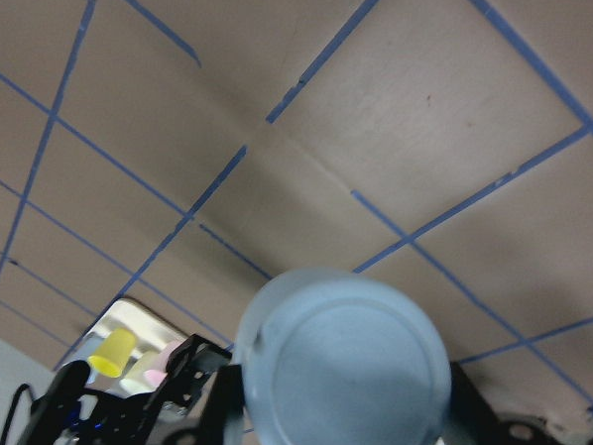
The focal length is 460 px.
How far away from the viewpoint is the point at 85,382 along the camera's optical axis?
411 mm

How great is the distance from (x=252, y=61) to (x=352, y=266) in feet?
1.066

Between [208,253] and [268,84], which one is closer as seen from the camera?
[268,84]

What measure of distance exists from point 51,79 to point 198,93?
0.223 metres

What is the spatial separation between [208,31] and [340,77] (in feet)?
0.508

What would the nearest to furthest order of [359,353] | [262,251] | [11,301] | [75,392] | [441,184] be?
[359,353], [75,392], [441,184], [262,251], [11,301]

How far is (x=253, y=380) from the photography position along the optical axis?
0.135 metres

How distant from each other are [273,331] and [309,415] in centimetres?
2.6

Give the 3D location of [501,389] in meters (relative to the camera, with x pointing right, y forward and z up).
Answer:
(0.341, 0.763, -0.279)

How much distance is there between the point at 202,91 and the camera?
0.563 meters

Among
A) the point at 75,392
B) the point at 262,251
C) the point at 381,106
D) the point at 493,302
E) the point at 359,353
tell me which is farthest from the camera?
the point at 262,251

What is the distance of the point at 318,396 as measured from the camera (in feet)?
0.433

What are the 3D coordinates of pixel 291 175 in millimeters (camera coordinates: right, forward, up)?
(-7, 607, 61)

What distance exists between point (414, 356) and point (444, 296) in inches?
22.10

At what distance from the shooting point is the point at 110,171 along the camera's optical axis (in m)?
0.713

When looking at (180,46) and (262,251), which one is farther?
(262,251)

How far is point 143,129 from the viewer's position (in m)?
0.634

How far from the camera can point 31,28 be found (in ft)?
1.906

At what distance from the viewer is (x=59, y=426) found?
39.0 centimetres

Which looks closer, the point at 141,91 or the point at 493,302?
the point at 141,91

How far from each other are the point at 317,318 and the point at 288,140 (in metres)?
0.455

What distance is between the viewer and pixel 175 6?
19.73 inches

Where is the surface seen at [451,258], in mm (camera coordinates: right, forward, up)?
(207, 614, -48)
